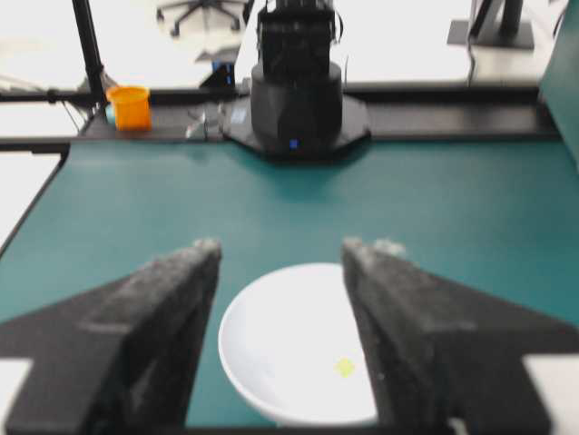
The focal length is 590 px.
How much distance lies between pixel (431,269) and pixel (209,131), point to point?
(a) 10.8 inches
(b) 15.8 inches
(b) 15.8 inches
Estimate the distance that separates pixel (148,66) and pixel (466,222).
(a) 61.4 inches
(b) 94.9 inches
(b) 94.9 inches
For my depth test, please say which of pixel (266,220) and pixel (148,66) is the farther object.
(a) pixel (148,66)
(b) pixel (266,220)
(a) pixel (148,66)
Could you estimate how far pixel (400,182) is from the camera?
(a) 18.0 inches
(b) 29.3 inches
(b) 29.3 inches
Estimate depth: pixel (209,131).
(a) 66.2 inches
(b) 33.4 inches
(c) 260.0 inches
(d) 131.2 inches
(b) 33.4 inches
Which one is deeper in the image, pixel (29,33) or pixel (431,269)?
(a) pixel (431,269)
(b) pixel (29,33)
(b) pixel (29,33)
